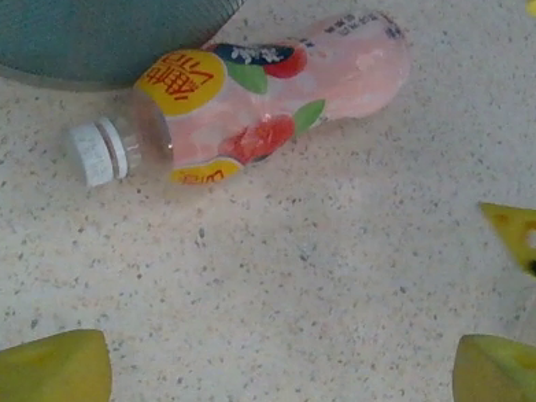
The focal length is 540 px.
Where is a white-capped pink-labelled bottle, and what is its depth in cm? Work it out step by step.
Pixel: (259, 111)
Edge pixels: (216, 44), (265, 157)
Apparent size = √((265 − 216)² + (157 − 44)²) = 123 px
Actual size ≈ 6.3 cm
Distance = focal length × actual size / apparent size = 540 × 6.3 / 123 = 27.7 cm
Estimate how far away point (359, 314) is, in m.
0.32
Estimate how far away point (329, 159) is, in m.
0.34
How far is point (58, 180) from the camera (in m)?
0.28
